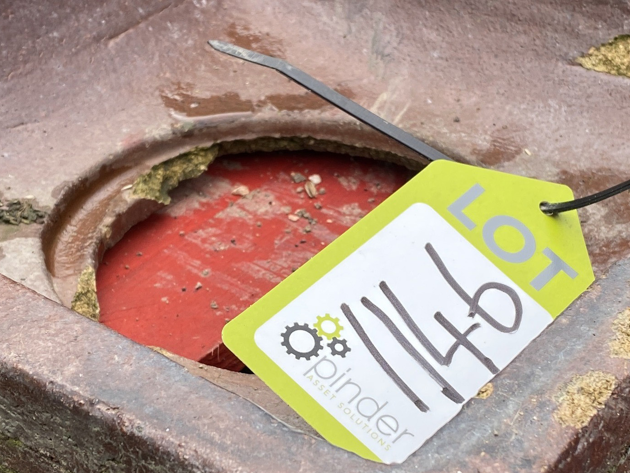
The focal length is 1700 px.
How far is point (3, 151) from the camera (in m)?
0.708
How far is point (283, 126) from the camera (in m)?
0.747
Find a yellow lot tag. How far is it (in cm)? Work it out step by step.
Pixel: (414, 305)
Edge pixels: (279, 395), (571, 197)
Apparent size = √((571 - 279)² + (395 - 197)²) = 353 px
Actual size ≈ 10.1 cm
Depth = focal length · actual size / apparent size = 1700 · 10.1 / 353 = 48.6 cm
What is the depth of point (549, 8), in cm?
71.5
